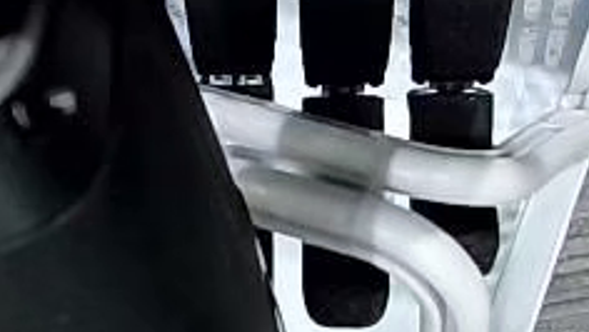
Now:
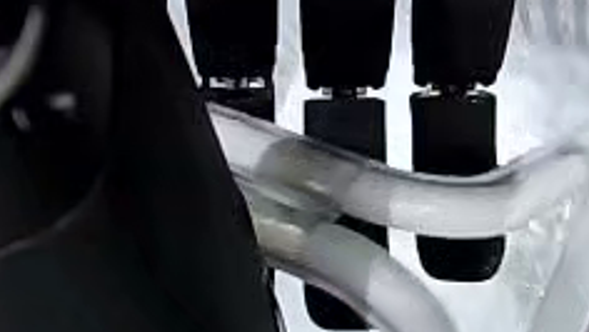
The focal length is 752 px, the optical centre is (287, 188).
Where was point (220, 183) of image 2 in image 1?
on the gripper
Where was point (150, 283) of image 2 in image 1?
on the gripper
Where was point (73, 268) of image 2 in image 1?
on the gripper
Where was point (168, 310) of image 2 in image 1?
on the gripper
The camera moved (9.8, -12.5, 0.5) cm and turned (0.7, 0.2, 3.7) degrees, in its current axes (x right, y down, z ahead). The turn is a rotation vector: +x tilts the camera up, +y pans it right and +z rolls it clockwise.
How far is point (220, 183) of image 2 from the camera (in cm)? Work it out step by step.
Match in image 1: it moves with the camera, so can't triangulate
Estimated depth: about 7.4 cm
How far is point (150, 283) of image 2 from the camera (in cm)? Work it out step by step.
Match in image 1: it moves with the camera, so can't triangulate
Estimated depth: about 6.7 cm
